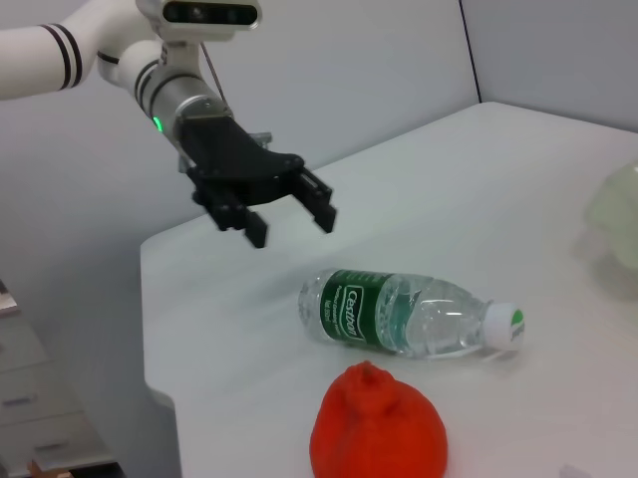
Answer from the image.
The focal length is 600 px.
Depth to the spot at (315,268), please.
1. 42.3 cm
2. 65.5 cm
2
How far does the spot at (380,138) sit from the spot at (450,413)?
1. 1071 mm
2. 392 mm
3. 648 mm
3
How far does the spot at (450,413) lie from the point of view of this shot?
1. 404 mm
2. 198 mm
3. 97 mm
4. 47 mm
1
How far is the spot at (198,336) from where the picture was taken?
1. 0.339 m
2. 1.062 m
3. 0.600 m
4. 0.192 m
3
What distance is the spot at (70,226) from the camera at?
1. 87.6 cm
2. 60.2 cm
1
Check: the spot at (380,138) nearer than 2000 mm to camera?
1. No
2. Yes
2
